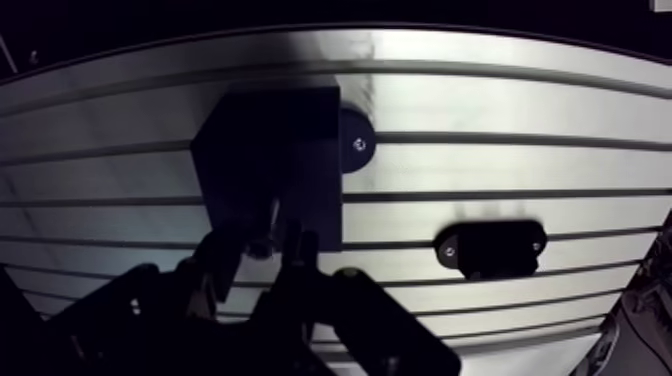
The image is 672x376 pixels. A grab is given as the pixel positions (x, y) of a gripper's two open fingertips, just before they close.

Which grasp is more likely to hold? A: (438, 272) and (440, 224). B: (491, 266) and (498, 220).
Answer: B

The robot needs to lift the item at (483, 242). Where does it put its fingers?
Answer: [[462, 283], [473, 213]]

